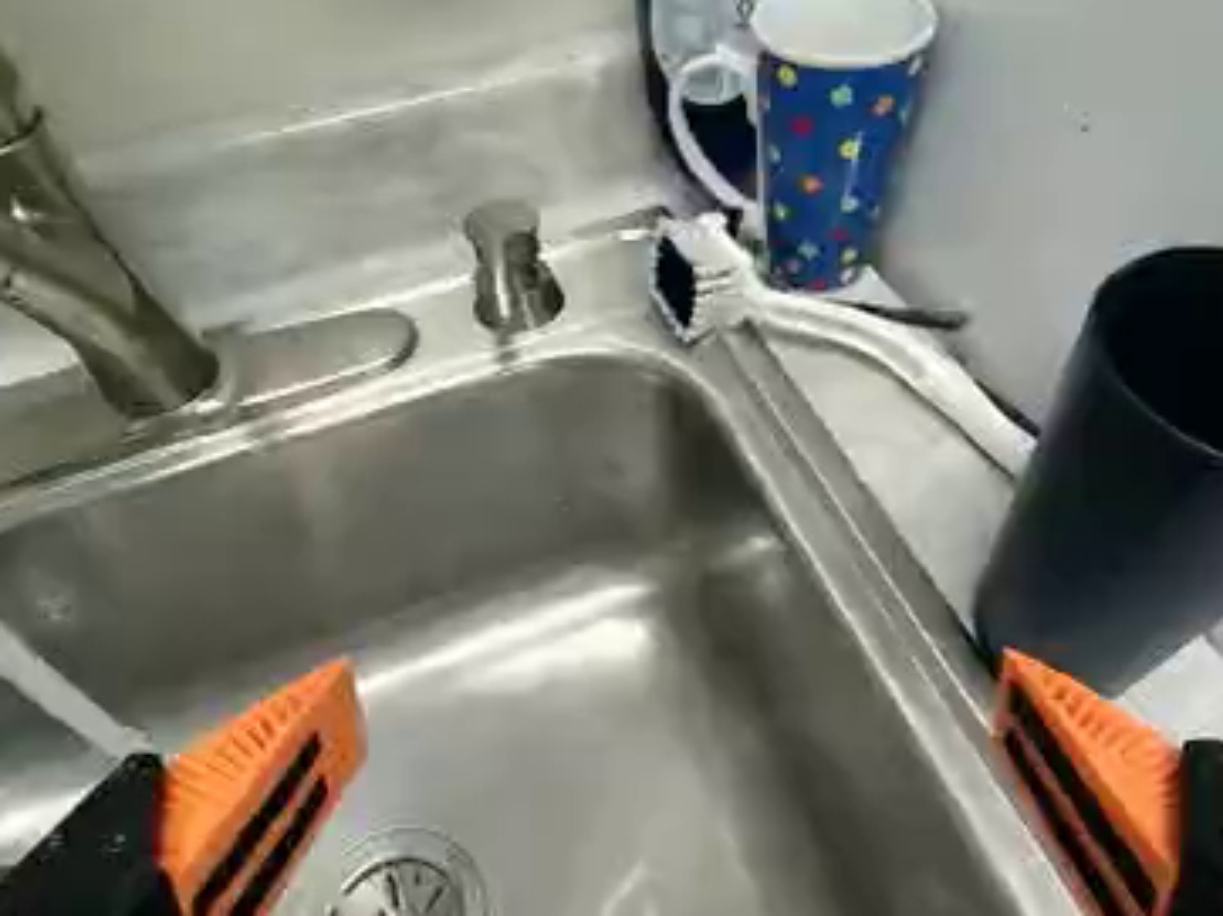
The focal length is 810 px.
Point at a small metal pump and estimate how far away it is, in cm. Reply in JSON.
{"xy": [511, 272], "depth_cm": 45.4}
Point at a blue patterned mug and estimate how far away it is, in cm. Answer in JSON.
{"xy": [846, 133], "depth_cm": 39.2}
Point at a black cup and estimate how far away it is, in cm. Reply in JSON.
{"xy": [1113, 532], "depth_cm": 24.1}
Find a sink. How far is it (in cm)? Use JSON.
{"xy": [677, 812], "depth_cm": 50.9}
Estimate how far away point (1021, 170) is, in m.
0.370
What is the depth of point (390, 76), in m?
0.464
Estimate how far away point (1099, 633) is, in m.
0.279
